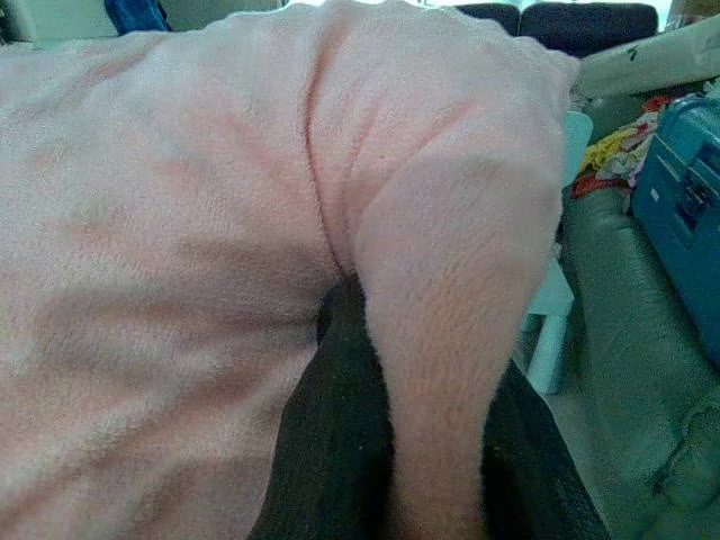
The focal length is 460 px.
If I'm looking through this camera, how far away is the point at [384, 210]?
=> The z-distance from the camera to the point at [384, 210] is 7.7 cm.
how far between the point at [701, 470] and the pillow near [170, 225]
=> The point at [701, 470] and the pillow near [170, 225] are 65.9 cm apart.
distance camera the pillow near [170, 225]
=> Measured from the camera, the pillow near [170, 225] is 9.2 cm away.
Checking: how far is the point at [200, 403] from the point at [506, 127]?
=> The point at [200, 403] and the point at [506, 127] are 7.6 cm apart.
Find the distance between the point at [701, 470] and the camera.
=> The range from the camera to the point at [701, 470] is 53.3 cm.
